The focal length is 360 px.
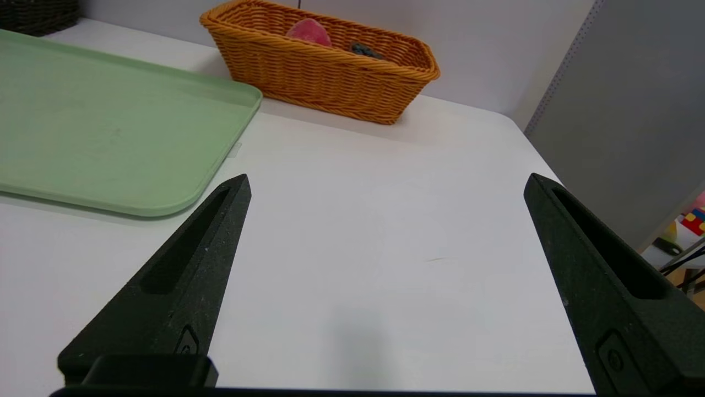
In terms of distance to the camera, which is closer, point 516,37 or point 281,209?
point 281,209

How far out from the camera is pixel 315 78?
43.8cm

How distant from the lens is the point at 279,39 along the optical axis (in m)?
0.40

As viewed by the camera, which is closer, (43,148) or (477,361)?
(477,361)

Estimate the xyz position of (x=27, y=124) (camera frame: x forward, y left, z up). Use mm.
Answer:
(310, 287, 67)

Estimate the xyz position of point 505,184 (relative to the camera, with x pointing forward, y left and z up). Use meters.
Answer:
(0.424, -0.178, 0.019)

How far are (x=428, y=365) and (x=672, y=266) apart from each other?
798 mm

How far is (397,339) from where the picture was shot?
0.741 feet

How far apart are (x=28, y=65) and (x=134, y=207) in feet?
0.94

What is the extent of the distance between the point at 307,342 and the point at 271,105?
330 mm

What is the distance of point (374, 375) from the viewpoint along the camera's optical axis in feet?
0.67

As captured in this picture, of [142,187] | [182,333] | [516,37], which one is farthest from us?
[516,37]

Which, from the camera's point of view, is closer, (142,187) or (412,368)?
(412,368)

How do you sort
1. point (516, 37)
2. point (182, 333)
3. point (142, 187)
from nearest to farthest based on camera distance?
1. point (182, 333)
2. point (142, 187)
3. point (516, 37)

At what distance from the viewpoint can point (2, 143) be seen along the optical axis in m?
0.28

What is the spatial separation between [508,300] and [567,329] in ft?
0.15

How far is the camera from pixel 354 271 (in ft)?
0.87

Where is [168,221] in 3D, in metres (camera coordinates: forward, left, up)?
(0.261, 0.137, -0.015)

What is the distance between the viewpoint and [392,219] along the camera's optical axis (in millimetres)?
323

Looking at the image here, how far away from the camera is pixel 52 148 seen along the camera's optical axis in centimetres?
29.3

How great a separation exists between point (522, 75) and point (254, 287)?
57.9 cm

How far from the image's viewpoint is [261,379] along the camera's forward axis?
18.8cm

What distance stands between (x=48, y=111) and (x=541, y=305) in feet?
1.53
